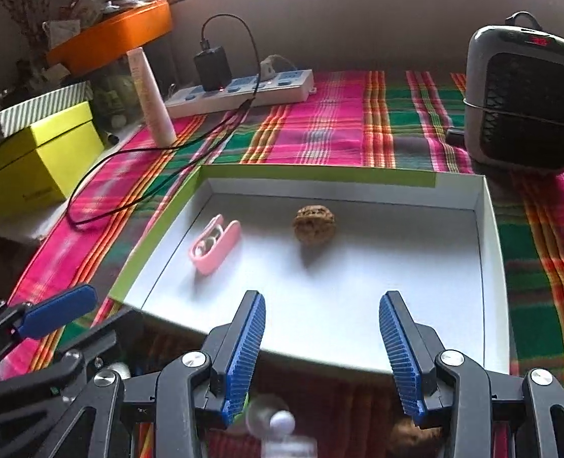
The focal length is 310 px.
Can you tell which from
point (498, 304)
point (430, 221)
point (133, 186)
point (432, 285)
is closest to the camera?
point (498, 304)

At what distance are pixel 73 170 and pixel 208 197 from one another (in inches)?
11.59

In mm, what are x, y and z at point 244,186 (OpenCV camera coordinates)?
(-34, -38, 277)

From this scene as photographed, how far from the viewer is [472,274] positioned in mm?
176

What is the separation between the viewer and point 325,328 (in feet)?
0.592

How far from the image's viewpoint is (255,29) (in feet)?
1.716

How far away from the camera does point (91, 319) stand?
22.6 cm

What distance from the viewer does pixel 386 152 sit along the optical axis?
286 millimetres

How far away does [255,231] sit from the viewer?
0.251m

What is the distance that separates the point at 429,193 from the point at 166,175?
0.942 feet

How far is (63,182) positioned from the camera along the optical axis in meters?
0.387

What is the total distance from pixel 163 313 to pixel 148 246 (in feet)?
0.168

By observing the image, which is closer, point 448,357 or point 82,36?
point 448,357

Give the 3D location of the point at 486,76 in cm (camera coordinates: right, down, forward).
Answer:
(15.8, -12.1, 18.5)

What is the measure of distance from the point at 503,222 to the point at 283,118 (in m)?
0.284

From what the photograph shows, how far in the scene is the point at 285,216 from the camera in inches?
10.00

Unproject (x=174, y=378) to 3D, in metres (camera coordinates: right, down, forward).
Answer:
(-0.029, 0.039, 0.072)

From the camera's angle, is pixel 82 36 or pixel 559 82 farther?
pixel 82 36

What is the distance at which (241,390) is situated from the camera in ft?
0.268

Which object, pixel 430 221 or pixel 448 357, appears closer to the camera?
pixel 448 357

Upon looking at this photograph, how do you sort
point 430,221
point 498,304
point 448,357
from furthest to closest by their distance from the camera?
1. point 430,221
2. point 498,304
3. point 448,357

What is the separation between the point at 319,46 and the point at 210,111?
0.248 m

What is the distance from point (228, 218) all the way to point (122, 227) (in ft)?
0.425
